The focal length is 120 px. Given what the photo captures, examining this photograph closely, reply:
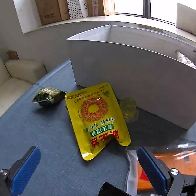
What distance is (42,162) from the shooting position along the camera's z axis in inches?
5.98

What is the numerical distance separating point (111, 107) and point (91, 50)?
106 millimetres

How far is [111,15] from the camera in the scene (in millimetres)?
714

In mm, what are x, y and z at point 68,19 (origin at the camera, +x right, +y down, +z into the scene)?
(-183, -551, 656)

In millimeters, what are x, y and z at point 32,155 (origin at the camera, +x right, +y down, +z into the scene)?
(-55, 47, 78)

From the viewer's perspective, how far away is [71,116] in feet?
0.625

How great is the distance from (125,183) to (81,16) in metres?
0.857

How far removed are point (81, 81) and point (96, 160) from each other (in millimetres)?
181

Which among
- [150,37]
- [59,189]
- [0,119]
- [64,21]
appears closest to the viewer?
[59,189]

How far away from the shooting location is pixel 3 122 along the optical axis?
21.4 centimetres

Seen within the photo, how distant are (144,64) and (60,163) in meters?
0.200

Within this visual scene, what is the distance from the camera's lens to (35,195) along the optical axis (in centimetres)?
10.8

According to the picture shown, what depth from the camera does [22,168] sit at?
0.195 ft

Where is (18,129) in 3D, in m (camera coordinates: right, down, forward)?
(-0.167, 0.063, 0.198)

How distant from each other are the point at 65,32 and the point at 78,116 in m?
0.486

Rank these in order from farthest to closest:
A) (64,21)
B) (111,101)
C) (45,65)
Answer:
1. (45,65)
2. (64,21)
3. (111,101)

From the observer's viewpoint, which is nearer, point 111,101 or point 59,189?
point 59,189

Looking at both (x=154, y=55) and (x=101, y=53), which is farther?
(x=101, y=53)

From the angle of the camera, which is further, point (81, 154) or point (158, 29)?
point (158, 29)

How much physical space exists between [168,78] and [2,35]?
137.6cm

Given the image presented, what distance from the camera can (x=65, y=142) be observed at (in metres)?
0.179

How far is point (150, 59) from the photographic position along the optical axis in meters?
0.153

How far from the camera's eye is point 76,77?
0.894ft
